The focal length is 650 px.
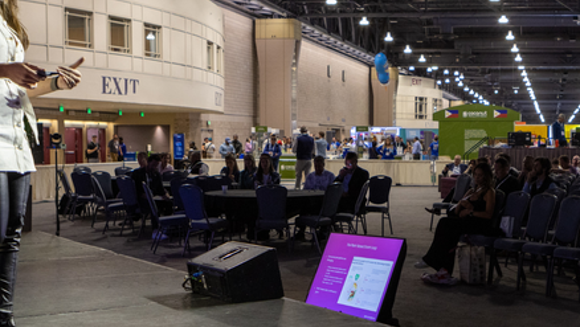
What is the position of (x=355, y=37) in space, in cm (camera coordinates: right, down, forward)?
(323, -620, 3149)

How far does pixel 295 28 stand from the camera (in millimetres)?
24331

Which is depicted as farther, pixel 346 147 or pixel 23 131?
pixel 346 147

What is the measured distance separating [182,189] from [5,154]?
5.66 meters

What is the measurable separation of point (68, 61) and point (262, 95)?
10.4 m

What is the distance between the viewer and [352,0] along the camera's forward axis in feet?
81.1

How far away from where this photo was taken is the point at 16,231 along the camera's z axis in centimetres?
255

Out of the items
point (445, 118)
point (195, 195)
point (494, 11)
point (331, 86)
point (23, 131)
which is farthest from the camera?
point (331, 86)

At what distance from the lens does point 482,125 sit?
755 inches

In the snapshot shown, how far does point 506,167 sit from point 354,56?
28.4m

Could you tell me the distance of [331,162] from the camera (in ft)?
66.0

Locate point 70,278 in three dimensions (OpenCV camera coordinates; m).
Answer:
(-1.41, 0.74, 4.35)

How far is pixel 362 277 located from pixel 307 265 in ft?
12.0

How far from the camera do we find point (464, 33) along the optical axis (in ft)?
105

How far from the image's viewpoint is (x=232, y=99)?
24.4 m

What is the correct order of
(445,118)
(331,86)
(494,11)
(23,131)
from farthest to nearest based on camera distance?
(331,86) → (494,11) → (445,118) → (23,131)

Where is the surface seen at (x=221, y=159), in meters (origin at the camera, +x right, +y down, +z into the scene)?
(-2.13, -0.14, 20.59)

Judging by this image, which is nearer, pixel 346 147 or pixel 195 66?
pixel 195 66

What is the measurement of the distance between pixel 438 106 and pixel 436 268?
4124cm

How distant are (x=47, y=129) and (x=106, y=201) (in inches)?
382

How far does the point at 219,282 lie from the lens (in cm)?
351

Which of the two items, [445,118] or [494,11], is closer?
[445,118]

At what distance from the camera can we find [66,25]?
16.5 metres
